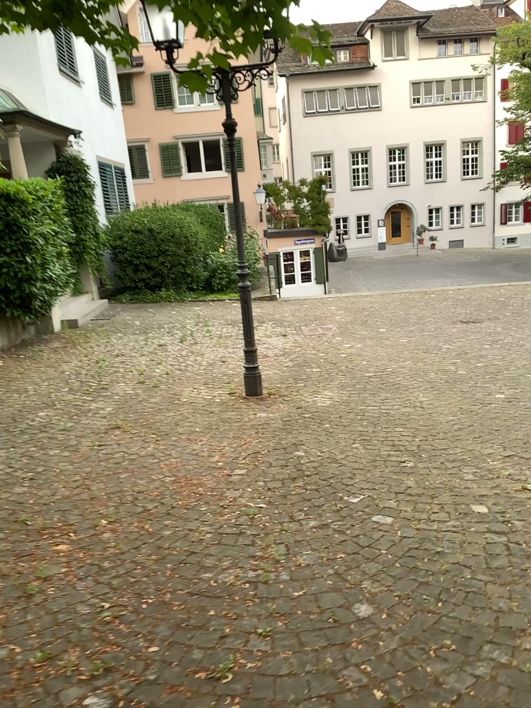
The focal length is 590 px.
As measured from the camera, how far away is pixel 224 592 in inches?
102

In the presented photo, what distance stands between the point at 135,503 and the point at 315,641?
1648 mm

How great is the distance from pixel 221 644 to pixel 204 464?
1.89 meters

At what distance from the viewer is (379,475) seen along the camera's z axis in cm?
372

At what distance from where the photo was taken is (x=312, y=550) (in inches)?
113

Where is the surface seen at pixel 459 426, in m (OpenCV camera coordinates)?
(1.49, 0.57, 4.57)

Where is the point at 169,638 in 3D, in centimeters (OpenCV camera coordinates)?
(-38, 112, 230)

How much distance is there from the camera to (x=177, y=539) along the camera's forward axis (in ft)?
10.1

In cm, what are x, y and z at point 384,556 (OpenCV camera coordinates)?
(55, 96, 277)

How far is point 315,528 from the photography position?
309cm

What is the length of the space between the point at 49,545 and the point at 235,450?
1.54 metres

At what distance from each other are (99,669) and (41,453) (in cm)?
262

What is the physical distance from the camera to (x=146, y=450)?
4422 mm

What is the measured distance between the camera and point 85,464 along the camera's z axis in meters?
4.22

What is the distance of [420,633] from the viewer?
87.7 inches

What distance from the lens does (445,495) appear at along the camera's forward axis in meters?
3.38

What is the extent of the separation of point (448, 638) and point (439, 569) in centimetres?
46
